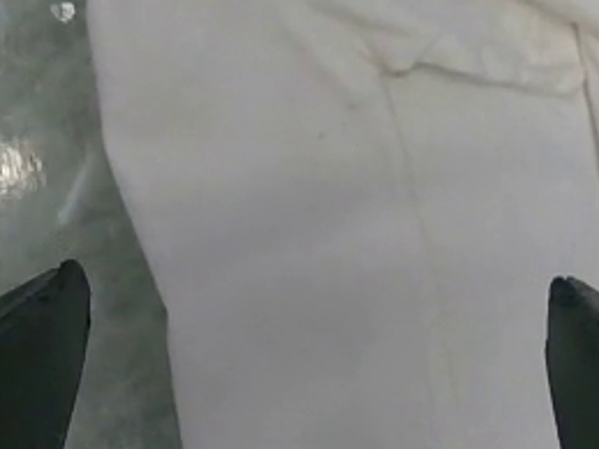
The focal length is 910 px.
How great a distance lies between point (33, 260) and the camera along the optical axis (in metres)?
0.286

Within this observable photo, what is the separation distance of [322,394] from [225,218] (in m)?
0.068

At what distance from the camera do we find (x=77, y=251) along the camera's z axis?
28.9cm

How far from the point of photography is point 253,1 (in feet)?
0.987

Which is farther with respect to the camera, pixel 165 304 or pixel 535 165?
pixel 535 165

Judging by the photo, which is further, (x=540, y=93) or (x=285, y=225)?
(x=540, y=93)

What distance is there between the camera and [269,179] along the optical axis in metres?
0.304

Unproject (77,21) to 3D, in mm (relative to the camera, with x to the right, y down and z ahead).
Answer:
(-70, -64, 289)

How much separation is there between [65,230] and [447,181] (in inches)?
5.10

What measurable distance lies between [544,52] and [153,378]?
17.9 cm

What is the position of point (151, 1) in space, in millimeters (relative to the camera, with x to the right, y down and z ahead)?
(-48, -73, 294)

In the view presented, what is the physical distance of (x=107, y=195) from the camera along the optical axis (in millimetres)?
292

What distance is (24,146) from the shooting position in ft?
0.935

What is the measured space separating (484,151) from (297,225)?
7.3cm

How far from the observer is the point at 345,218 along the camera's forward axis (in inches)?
12.17

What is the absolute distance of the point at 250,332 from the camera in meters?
0.303

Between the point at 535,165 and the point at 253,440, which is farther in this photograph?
the point at 535,165

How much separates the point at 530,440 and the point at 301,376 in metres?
0.090

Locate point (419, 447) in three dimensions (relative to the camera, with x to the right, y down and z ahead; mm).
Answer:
(42, 77, 316)

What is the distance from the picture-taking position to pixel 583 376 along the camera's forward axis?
126 mm

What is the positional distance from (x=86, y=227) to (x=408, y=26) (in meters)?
0.128
